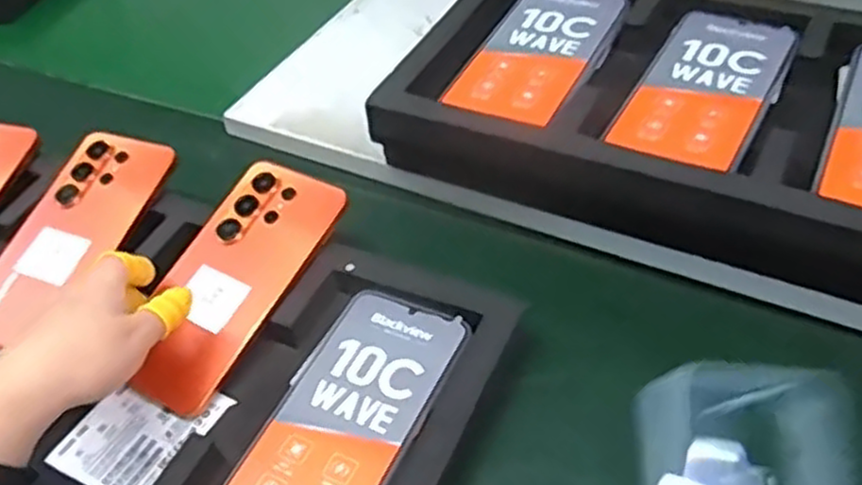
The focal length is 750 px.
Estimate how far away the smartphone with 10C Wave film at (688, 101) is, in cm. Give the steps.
Opposite edges: (604, 141), (796, 33)
Real span ≈ 14.1 cm
Span in the image = √((796 − 604)² + (141 − 33)²) = 220 px
Distance from the camera = focal length × real span ÷ span in the image = 750 × 14.1 ÷ 220 = 48.1 cm
